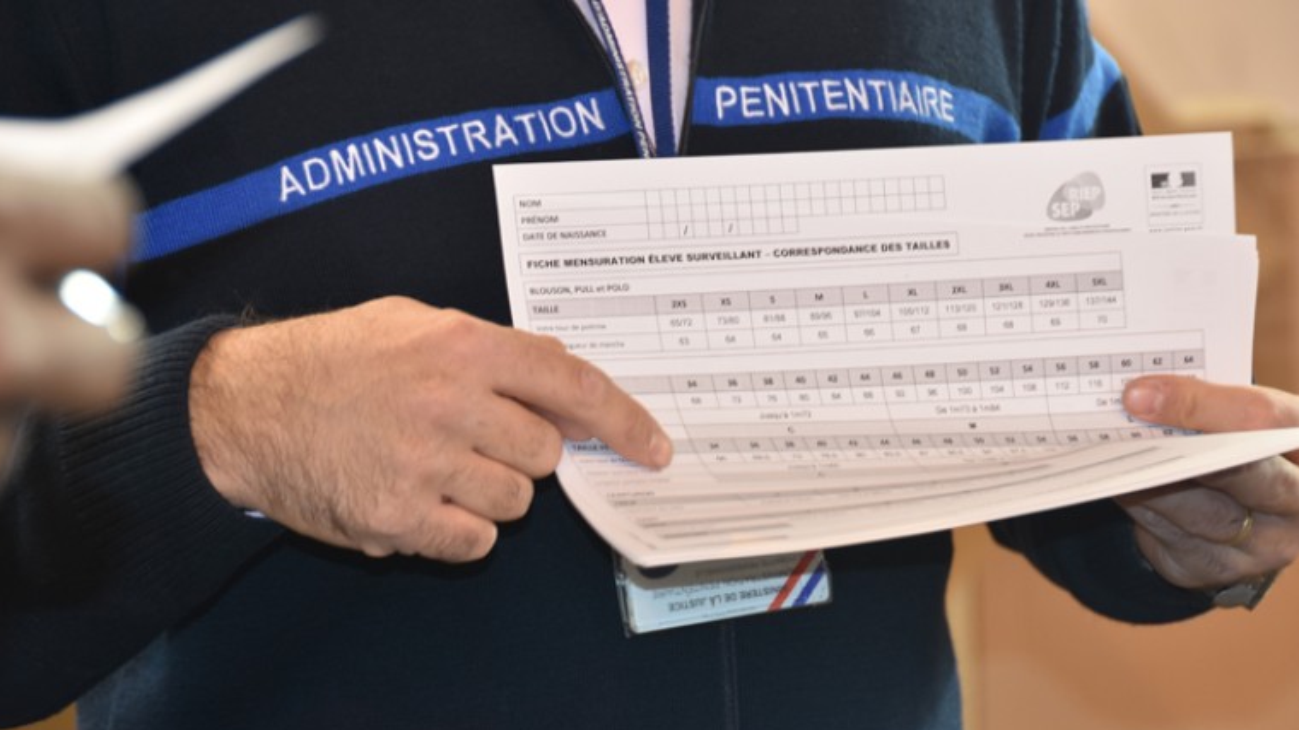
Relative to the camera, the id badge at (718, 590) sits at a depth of 0.919 m.
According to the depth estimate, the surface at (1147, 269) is 0.900 m from the camera.
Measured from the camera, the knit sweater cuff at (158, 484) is 0.810 m away.
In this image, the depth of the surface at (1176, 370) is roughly 0.902 m.
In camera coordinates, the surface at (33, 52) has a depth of 0.898 m.
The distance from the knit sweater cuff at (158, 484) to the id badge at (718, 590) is 0.247 m.
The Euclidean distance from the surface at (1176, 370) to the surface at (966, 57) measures 0.211 m.
